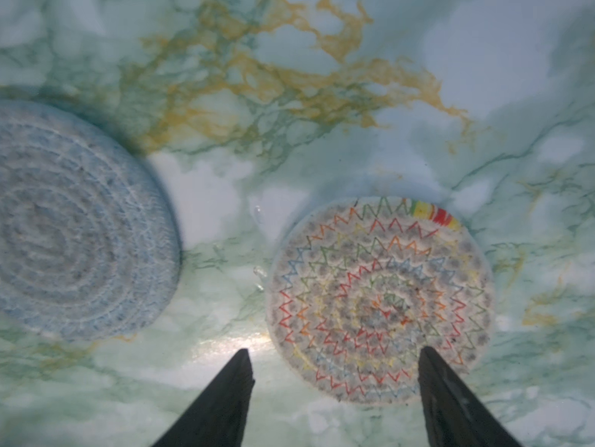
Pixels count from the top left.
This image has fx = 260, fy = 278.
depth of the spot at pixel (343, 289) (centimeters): 12
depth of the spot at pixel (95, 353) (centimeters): 15
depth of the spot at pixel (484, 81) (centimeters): 9
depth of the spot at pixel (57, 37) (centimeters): 11
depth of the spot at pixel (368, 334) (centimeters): 12
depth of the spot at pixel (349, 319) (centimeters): 12
